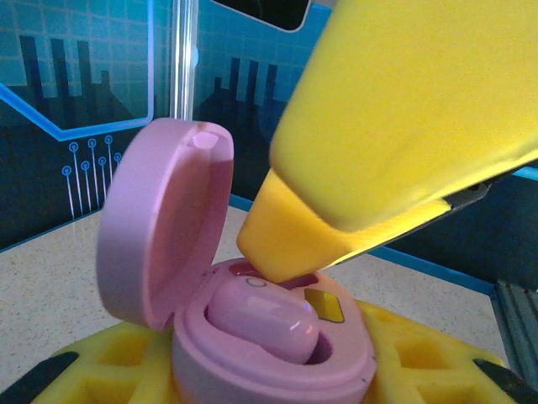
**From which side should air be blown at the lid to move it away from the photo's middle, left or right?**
right

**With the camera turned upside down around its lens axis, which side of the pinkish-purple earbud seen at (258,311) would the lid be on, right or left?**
right

